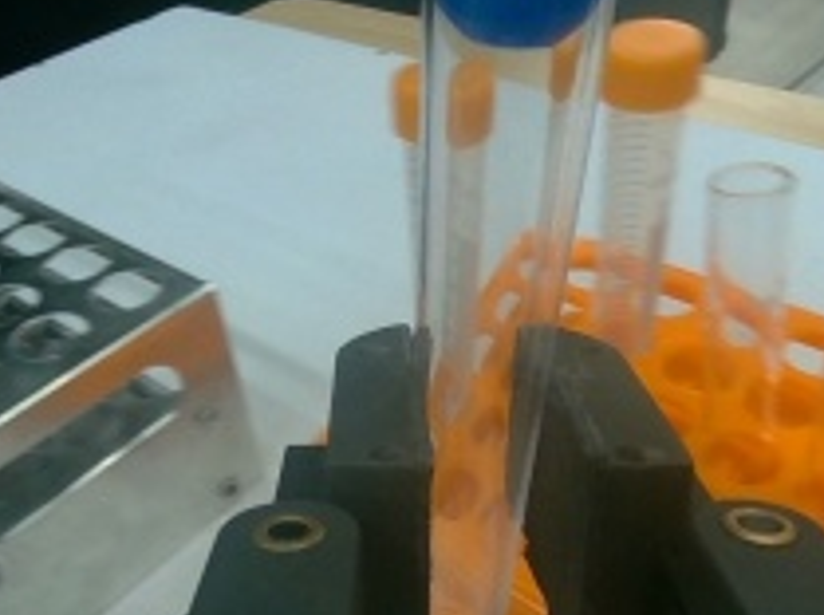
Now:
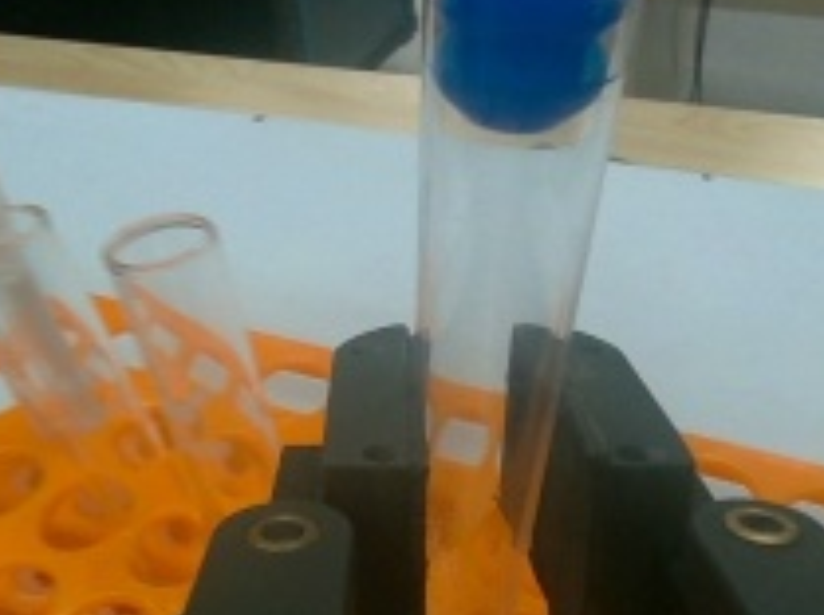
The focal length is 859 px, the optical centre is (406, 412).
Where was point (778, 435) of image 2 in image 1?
out of view
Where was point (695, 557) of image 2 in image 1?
on the gripper
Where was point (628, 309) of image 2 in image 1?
out of view
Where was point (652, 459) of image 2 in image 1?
on the gripper
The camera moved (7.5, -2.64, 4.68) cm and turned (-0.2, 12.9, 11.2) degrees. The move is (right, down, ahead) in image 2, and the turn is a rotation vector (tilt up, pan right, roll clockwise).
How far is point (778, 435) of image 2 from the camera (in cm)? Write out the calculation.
Match in image 1: out of view, so can't triangulate
Estimated depth ≈ 23.2 cm
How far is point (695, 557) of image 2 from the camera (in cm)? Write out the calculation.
Match in image 1: it moves with the camera, so can't triangulate
Estimated depth ≈ 7.4 cm
